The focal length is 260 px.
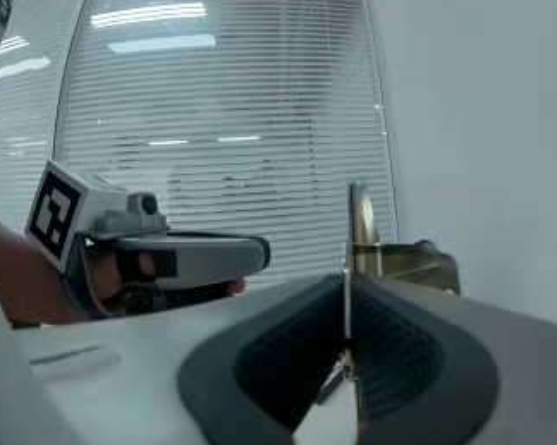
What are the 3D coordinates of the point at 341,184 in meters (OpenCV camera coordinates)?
(0.191, -0.113, 0.784)

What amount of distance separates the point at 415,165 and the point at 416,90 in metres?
0.273

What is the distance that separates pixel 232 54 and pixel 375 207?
2.240 feet

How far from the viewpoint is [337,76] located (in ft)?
2.419

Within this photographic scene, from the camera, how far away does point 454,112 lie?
68.0cm

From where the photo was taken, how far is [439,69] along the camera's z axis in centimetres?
67.7

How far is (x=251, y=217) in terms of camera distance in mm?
802

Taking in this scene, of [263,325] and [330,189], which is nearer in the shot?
[263,325]

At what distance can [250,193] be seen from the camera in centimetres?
79.1

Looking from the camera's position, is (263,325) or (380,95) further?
(380,95)

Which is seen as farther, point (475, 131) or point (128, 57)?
point (128, 57)

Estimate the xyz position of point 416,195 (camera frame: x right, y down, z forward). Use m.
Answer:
(0.445, -0.073, 0.766)

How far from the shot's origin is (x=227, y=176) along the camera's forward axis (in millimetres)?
785

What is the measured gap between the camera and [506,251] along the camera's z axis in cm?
60.1

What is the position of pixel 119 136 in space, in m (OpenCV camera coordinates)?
(-0.514, -0.239, 0.772)

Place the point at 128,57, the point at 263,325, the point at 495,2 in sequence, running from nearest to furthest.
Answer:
the point at 263,325, the point at 495,2, the point at 128,57

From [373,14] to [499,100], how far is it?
21.71 inches

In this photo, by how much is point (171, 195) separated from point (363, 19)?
2.909ft

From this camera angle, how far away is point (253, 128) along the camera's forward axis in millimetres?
765

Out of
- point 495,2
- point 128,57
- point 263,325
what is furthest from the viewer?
point 128,57

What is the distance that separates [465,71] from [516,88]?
0.216 metres

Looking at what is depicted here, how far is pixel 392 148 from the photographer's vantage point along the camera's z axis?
29.73 inches

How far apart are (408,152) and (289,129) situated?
0.396 metres
